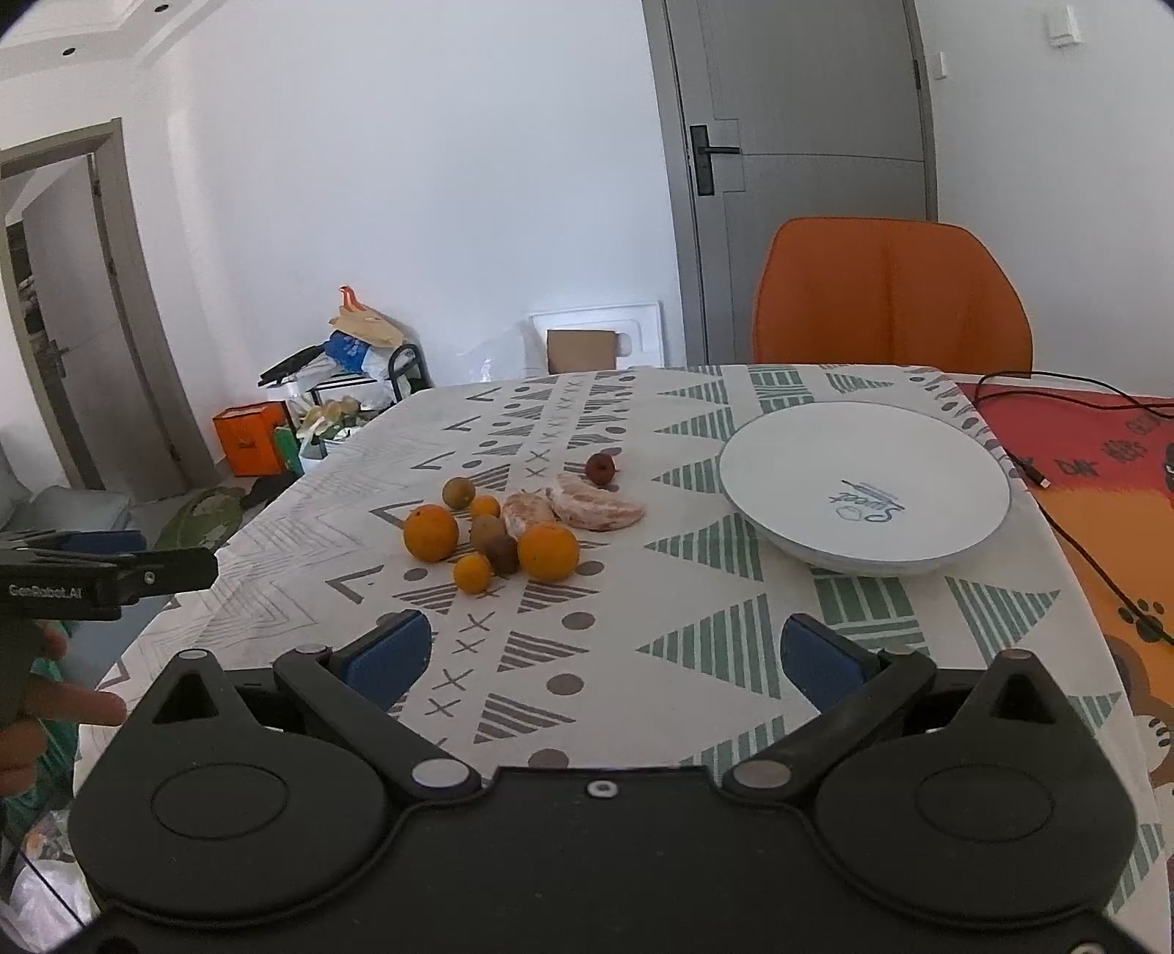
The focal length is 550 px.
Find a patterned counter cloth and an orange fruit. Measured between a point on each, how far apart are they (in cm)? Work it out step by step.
Patterned counter cloth: pixel (650, 657), depth: about 27.8 cm
Orange fruit: pixel (430, 528), depth: about 36.8 cm
Offset in the image plane: about 15.8 cm
Depth offset = 36.8 - 27.8 = 9.0 cm
Straight-line distance = sqrt(offset in the image plane^2 + depth offset^2) = sqrt(15.8^2 + 9.0^2) = 18.2 cm
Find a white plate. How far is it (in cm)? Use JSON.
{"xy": [858, 488], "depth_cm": 37.3}
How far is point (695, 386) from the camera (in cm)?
57.6
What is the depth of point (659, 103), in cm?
139.4
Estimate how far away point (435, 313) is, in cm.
192.0
